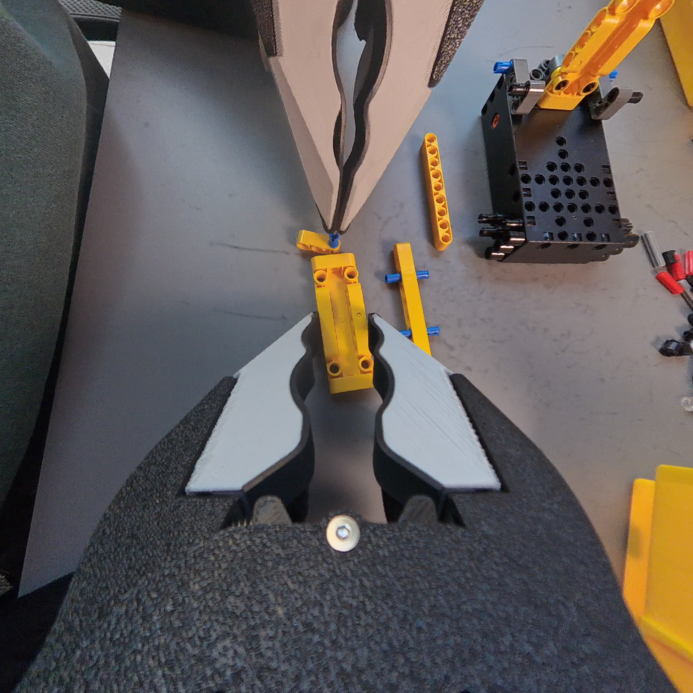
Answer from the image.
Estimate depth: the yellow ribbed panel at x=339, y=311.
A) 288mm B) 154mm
B)
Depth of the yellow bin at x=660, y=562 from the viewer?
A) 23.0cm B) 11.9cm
B)
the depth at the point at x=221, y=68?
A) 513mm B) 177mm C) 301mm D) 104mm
B)
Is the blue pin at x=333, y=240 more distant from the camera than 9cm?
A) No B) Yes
B)
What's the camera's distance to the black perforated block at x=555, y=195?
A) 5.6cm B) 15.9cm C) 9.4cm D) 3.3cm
B)
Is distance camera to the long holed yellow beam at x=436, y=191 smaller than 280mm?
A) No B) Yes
B)
